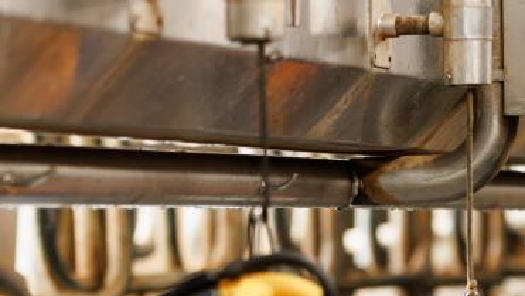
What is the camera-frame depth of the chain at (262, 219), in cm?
192.7
